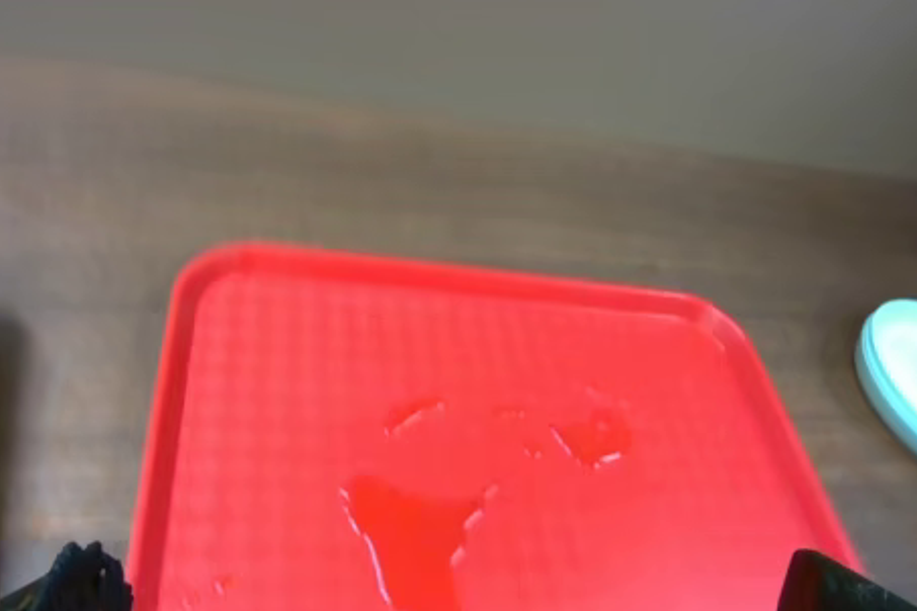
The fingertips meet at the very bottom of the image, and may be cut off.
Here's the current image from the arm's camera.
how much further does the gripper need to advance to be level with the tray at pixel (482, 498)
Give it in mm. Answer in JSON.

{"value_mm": 225}

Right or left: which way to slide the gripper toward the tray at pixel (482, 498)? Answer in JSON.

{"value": "right"}

